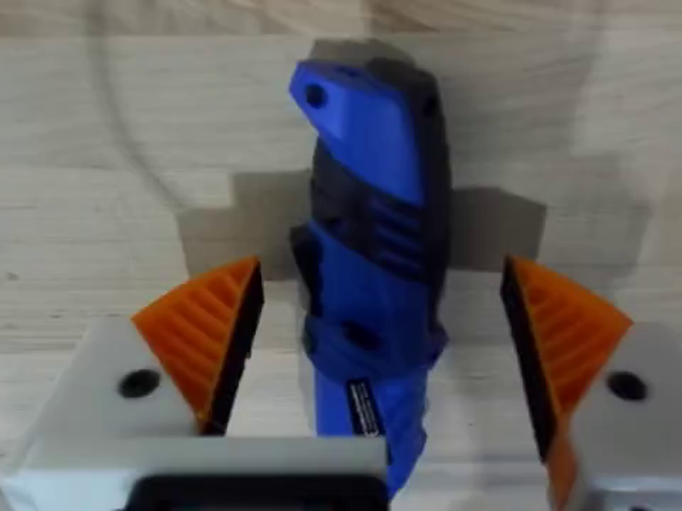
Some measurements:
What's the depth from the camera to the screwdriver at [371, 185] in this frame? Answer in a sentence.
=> I'd say 15.5 centimetres.
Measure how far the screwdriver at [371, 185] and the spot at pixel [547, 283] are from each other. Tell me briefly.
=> 6.1 centimetres
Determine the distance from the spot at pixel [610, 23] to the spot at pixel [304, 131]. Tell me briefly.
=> Around 10.6 centimetres, point to point.
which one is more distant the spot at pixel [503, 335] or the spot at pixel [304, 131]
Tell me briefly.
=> Looks like the spot at pixel [503, 335].
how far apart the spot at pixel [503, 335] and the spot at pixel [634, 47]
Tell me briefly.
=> Best guess: 12.7 centimetres.
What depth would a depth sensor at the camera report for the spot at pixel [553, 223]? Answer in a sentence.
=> It's 20.1 centimetres away.
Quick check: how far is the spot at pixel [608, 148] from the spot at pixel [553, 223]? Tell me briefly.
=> Somewhere around 3.4 centimetres.
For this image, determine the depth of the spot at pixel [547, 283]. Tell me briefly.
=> Roughly 15.4 centimetres.
